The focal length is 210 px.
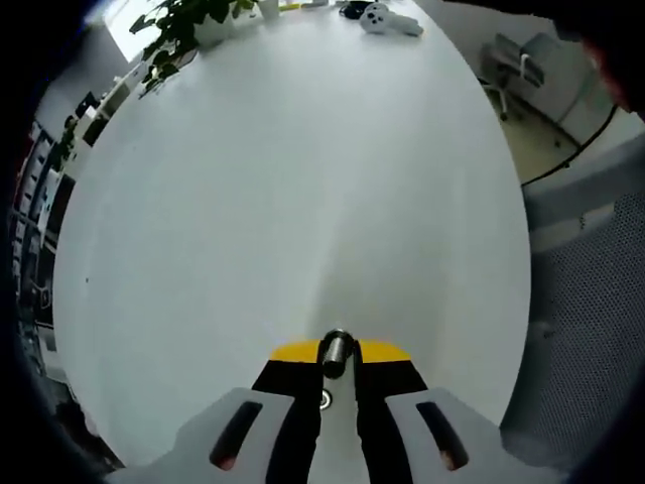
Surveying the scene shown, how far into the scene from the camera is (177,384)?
0.13 meters

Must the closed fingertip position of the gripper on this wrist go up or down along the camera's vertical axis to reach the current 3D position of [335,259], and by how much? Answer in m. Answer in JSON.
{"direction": "up", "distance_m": 0.041}

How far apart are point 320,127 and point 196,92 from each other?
0.932 feet

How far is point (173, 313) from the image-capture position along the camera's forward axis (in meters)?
0.15

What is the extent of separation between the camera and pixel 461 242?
0.479 feet

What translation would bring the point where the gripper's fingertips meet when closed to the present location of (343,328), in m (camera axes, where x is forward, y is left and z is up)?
(0.013, -0.008, -0.005)

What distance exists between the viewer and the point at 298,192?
0.17 m

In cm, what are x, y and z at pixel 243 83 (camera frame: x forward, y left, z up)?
(22.4, 13.5, 24.0)

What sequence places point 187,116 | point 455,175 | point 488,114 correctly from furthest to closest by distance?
point 187,116
point 488,114
point 455,175

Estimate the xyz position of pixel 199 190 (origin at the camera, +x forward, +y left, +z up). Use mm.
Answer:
(176, 135, 56)

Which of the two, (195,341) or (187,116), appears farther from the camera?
(187,116)

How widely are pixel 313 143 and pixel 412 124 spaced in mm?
101

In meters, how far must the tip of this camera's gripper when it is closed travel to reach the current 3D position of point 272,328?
0.05

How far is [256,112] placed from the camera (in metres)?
0.20

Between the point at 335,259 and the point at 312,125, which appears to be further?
the point at 312,125

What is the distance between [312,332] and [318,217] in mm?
83

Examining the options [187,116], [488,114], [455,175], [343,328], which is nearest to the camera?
[343,328]

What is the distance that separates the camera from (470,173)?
0.526ft

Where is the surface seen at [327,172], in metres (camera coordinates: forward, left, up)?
(0.168, 0.007, 0.060)

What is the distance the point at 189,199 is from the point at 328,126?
15.4 centimetres

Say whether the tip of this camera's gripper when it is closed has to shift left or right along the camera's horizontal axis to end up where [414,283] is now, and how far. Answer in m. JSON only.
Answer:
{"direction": "right", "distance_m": 0.058}

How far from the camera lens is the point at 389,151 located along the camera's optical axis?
0.17 metres

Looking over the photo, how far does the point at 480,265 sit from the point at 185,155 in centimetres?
32.2

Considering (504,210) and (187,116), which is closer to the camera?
(504,210)

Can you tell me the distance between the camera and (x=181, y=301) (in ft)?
0.49

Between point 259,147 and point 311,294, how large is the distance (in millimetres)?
146

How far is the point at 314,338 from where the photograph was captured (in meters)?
0.14
